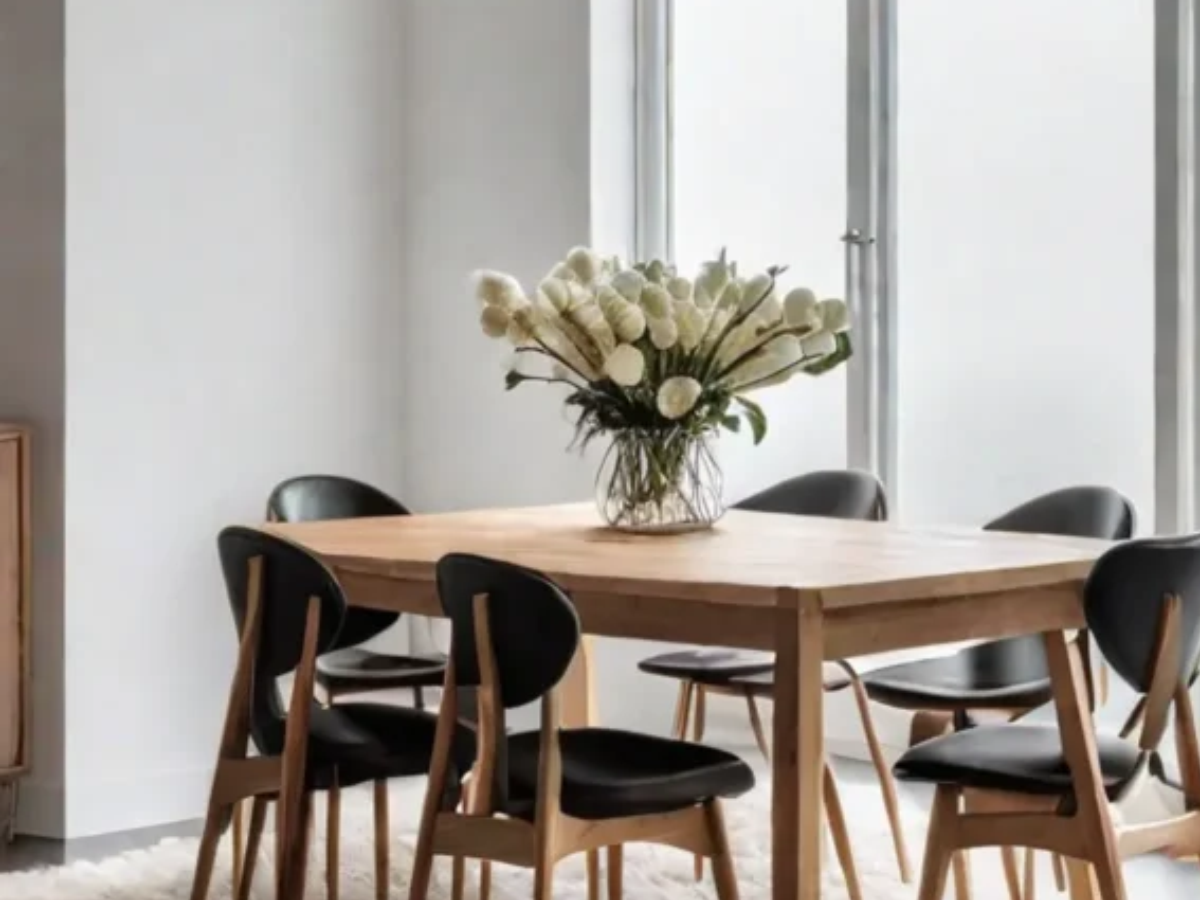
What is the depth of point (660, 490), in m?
4.60
